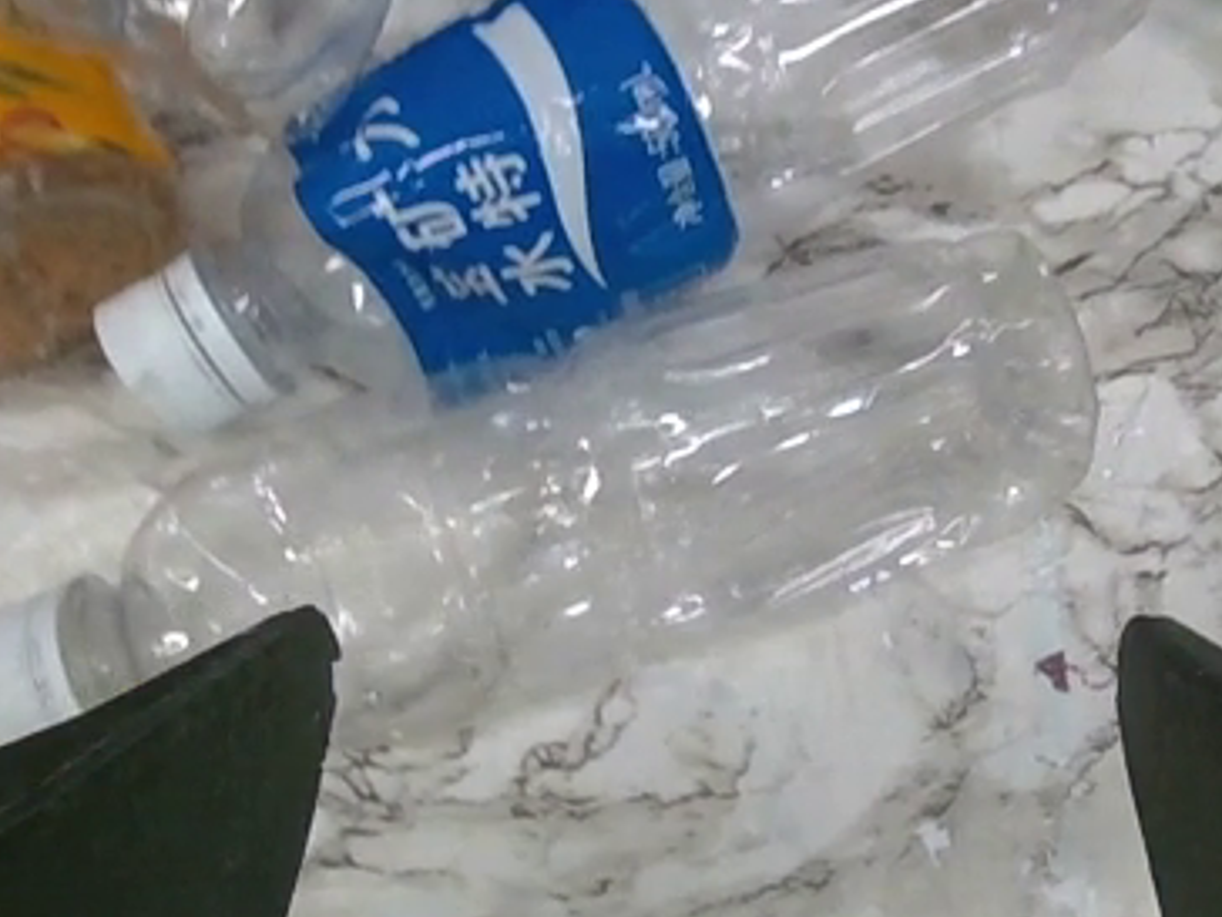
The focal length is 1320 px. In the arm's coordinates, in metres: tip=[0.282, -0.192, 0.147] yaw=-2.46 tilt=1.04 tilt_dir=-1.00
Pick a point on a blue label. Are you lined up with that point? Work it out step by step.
Blue label: pixel (522, 186)
Where the gripper would land if lowered straight down: (627, 663)
Offset right in the image ≈ -0.026 m
Offset up in the image ≈ 0.081 m
Image right, in the arm's axes = (cos(yaw), sin(yaw)) = (cos(-2.46), sin(-2.46)) = (-0.777, -0.630)
Image up, in the arm's axes = (-sin(yaw), cos(yaw)) = (0.630, -0.777)
Move = offset right * image right + offset up * image up = -0.026 * (-0.777, -0.630) + 0.081 * (0.630, -0.777) = (0.071, -0.047) m
Goal = tip + move = (0.282, -0.192) + (0.071, -0.047) = (0.353, -0.239) m
Distance to move = sqrt(0.071^2 + (-0.047)^2) = 0.085 m
Lined up (within 0.02 m)? 0.085 >= 0.02, so no
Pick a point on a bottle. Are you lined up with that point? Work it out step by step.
Bottle: pixel (790, 438)
Where the gripper would land if lowered straight down: (627, 663)
Offset right in the image ≈ 0.033 m
Offset up in the image ≈ 0.049 m
Image right, in the arm's axes = (cos(yaw), sin(yaw)) = (cos(-2.46), sin(-2.46)) = (-0.777, -0.630)
Image up, in the arm's axes = (-sin(yaw), cos(yaw)) = (0.630, -0.777)
Move = offset right * image right + offset up * image up = 0.033 * (-0.777, -0.630) + 0.049 * (0.630, -0.777) = (0.005, -0.059) m
Goal = tip + move = (0.282, -0.192) + (0.005, -0.059) = (0.287, -0.251) m
Distance to move = sqrt(0.005^2 + (-0.059)^2) = 0.059 m
Lined up (within 0.02 m)? 0.059 >= 0.02, so no
